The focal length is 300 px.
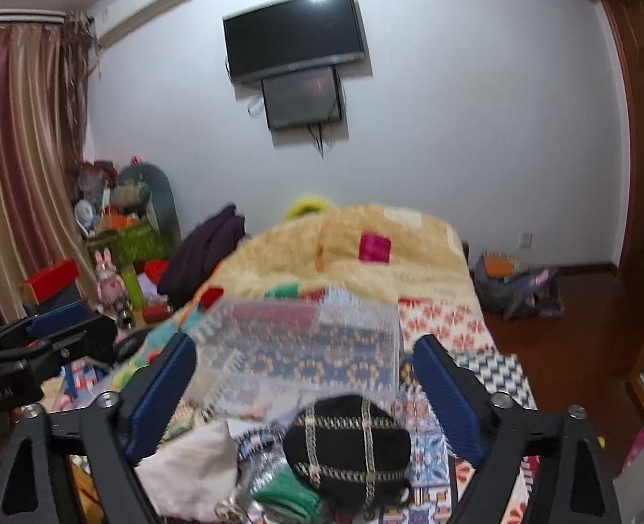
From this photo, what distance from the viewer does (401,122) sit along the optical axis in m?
1.376

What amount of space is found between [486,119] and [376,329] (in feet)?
4.712

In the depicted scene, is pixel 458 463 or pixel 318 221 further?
pixel 318 221

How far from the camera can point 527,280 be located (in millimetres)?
1163

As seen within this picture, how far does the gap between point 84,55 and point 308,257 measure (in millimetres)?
2426

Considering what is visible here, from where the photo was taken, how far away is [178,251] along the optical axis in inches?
38.82

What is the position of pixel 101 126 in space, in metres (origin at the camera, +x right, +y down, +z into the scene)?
(-1.652, -1.037, 1.632)

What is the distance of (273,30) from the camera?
1.199 m

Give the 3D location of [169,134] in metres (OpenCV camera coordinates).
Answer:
(-0.957, -0.815, 1.599)

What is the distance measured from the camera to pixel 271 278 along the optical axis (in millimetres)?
808

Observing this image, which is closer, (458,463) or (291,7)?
(458,463)

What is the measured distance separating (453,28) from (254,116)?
3.992 feet

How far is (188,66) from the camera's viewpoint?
4.595ft

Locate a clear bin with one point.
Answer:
(306,350)

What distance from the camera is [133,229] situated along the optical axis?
1510mm

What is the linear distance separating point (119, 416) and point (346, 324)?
37.7 centimetres

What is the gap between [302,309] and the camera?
42.5cm

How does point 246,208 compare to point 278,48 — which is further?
point 246,208
